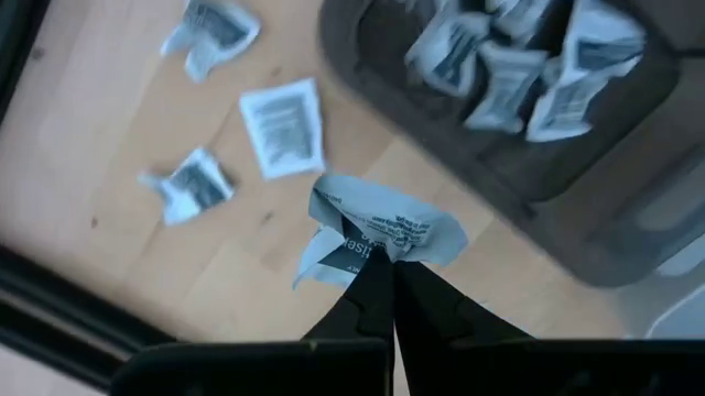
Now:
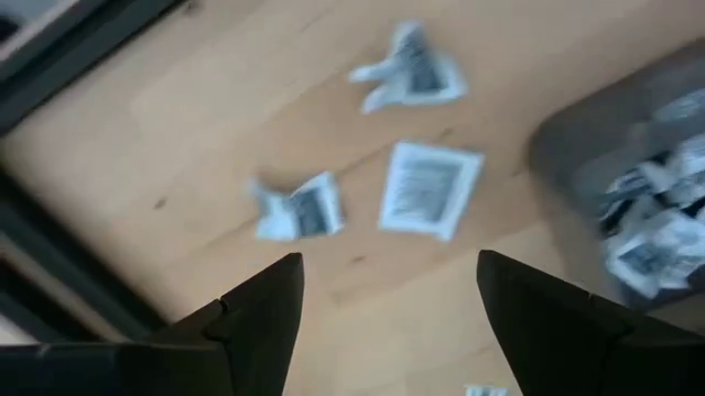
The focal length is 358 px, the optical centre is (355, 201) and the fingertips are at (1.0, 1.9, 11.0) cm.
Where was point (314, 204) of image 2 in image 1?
[201, 177]
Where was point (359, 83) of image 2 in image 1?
[171, 54]
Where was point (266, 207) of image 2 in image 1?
[166, 194]
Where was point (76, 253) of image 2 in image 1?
[56, 285]
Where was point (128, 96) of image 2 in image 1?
[33, 134]
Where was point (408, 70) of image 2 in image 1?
[201, 28]
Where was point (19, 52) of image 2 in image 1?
out of view
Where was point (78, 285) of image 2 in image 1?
[65, 311]
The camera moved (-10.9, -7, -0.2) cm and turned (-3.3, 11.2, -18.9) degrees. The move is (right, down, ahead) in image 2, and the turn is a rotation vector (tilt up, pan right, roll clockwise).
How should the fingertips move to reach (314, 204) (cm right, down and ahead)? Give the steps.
Same point in image 1: (201, 177)
Lens distortion: small
With the camera's turn undone = (201, 177) rotated by (3.3, -11.2, 18.9) degrees = (131, 86)
Disparity in x = 131 - 314 = -183 px
Pixels from centre = 131 - 355 = -224 px
Depth = (focal length · move right - pixels from centre · move ahead) / disparity = (358 · (-10.9) - (-224) · (-0.2)) / (-183) = (-3902.2 - 44.8) / (-183) = -3947 / (-183) = 21.6 cm
Right of the camera = (x - centre x) · depth / focal length = (314 - 355) · 21.6 / 358 = -2.5 cm
Down from the camera = (y - centre y) · depth / focal length = (204 - 201) · 21.6 / 358 = 0.2 cm
From the fingertips = (right, down, depth) - fingertips = (-2.5, 0.2, 21.6) - (1.0, 1.9, 11.0) = (-3.5, -1.7, 10.6) cm
If I closed now, would that point be between the fingertips? no
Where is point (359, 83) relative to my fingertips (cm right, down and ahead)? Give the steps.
Same point in image 1: (171, 54)
Lens distortion: small
With the camera's turn undone = (171, 54) rotated by (3.3, -11.2, 18.9) degrees = (139, -63)
Disparity in x = 139 - 359 = -220 px
Pixels from centre = 139 - 355 = -216 px
Depth = (focal length · move right - pixels from centre · move ahead) / disparity = (358 · (-10.9) - (-216) · (-0.2)) / (-220) = (-3902.2 - 43.2) / (-220) = -3945.4 / (-220) = 17.9 cm
Right of the camera = (x - centre x) · depth / focal length = (359 - 355) · 17.9 / 358 = 0.2 cm
Down from the camera = (y - centre y) · depth / focal length = (83 - 201) · 17.9 / 358 = -5.9 cm
From the fingertips = (right, down, depth) - fingertips = (0.2, -5.9, 17.9) - (1.0, 1.9, 11.0) = (-0.8, -7.8, 6.9) cm
If I closed now, would that point be between the fingertips? no
